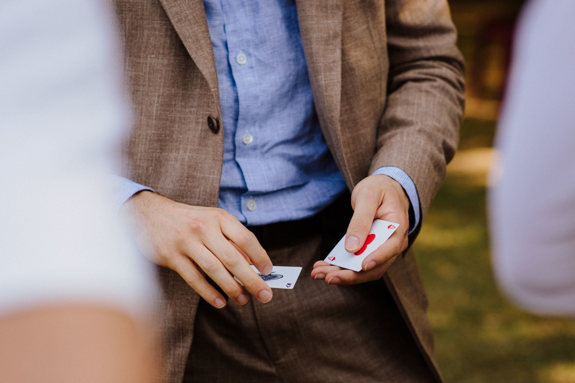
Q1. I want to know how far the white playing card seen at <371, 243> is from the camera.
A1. 84.2 centimeters

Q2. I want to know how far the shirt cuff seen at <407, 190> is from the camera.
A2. 92.5 centimeters

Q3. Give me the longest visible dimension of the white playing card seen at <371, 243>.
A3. 8.1 centimeters

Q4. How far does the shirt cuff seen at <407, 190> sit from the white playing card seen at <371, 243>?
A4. 11.2 centimeters

